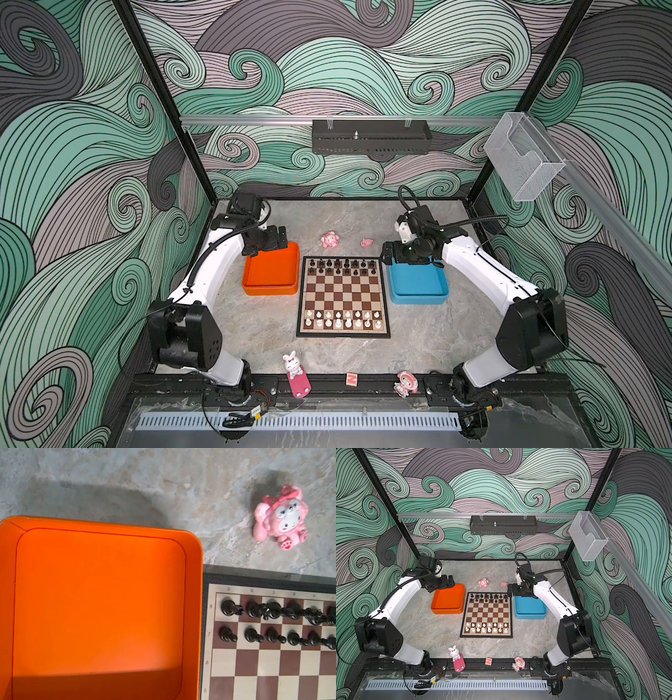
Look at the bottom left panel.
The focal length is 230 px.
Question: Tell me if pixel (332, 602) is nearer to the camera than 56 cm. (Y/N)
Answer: Y

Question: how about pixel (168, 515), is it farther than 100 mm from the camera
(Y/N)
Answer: Y

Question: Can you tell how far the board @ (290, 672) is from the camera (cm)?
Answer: 29.9 cm

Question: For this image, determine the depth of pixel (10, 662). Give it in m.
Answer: 0.225 m

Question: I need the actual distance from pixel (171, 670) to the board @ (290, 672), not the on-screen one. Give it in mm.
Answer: 156 mm

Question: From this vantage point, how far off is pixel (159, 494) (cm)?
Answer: 27.7 cm

